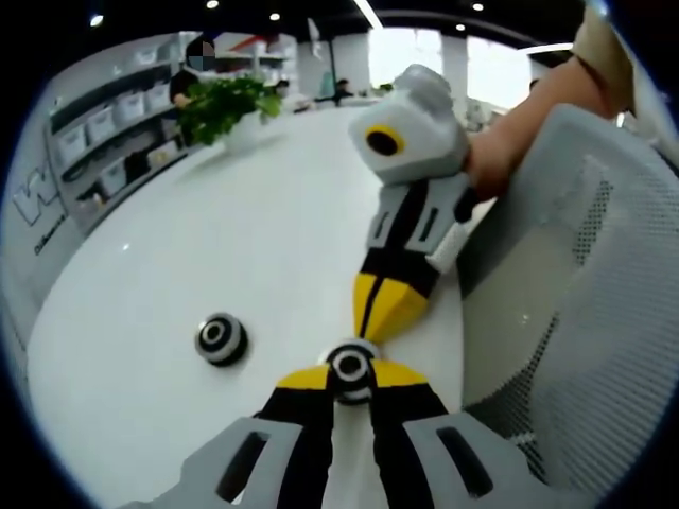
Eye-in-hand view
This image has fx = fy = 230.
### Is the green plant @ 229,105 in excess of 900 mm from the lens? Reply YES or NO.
NO.

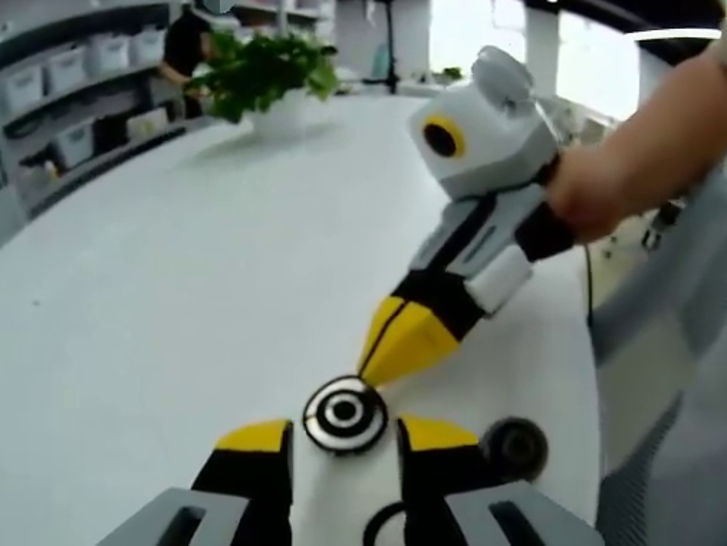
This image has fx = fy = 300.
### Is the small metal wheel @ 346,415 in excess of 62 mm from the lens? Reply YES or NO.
YES.

